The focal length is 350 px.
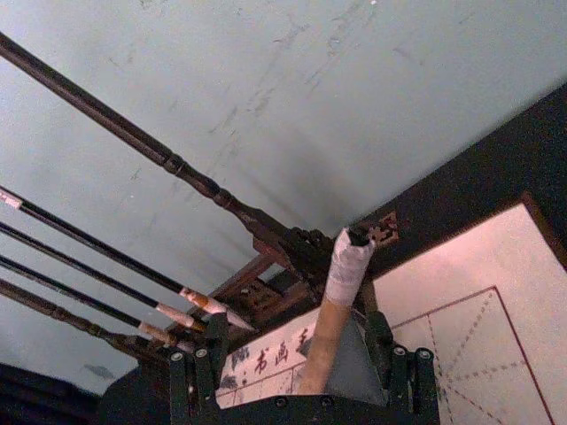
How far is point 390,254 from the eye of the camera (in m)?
0.325

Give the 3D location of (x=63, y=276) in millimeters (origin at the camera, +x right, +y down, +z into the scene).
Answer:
(-347, 102, 549)

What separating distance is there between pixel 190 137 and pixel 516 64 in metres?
0.292

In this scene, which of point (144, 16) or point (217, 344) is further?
point (144, 16)

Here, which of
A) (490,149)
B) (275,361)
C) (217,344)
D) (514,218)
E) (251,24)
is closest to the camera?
(217,344)

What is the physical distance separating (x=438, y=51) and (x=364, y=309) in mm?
215

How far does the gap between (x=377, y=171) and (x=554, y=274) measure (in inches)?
7.19

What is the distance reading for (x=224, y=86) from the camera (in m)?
0.310

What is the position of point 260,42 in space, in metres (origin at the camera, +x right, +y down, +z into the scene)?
(-0.017, -0.138, 0.282)

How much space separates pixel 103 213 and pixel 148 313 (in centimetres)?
23.5

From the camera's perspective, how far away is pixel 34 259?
0.528 m

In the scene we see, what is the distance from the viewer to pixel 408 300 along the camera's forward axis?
27.6 centimetres

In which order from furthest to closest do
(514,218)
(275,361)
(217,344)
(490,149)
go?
(275,361), (490,149), (514,218), (217,344)

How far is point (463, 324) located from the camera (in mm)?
230

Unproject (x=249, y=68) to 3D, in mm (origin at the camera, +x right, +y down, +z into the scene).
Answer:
(-27, -123, 297)

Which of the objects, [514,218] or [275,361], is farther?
[275,361]

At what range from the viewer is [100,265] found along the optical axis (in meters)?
0.512

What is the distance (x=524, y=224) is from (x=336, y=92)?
0.582ft

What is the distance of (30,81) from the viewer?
1.062 feet

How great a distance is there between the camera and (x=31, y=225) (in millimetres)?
468

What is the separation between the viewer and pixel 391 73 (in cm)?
28.9

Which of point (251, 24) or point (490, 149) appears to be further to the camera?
point (490, 149)

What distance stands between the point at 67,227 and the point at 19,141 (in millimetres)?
184
